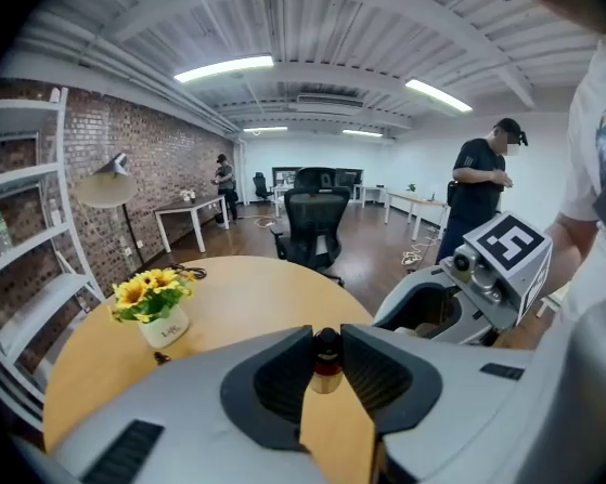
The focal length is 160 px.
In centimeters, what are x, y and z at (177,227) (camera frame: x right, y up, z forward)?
(-246.6, 26.4, 284.3)

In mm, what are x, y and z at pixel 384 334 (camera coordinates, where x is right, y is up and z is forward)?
(44, -52, 77)

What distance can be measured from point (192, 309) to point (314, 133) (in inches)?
228.12

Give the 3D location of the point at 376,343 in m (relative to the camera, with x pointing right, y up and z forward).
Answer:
(0.036, -0.052, 0.070)

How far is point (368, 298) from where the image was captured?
1549 millimetres

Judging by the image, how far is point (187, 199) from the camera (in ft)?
9.006

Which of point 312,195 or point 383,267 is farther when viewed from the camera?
point 383,267

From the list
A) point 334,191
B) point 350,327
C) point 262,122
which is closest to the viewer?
point 350,327

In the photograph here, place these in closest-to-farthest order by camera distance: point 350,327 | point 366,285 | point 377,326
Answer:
point 350,327 < point 377,326 < point 366,285

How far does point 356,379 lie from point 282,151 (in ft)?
19.772

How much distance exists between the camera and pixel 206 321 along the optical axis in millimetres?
414

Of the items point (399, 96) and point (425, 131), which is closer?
point (399, 96)

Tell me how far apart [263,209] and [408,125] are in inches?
204.43

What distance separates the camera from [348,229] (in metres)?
3.422

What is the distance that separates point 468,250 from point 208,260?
0.870 meters

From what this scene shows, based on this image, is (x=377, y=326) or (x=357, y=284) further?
(x=357, y=284)

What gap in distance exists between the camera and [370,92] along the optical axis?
260.1cm

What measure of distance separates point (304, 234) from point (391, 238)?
2376mm

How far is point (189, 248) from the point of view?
2630 mm

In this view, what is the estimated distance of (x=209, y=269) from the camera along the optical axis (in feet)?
2.175

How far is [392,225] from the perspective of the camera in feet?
11.825

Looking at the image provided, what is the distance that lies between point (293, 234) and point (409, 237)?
2.769 m

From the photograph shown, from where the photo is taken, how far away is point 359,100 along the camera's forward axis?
2770 millimetres
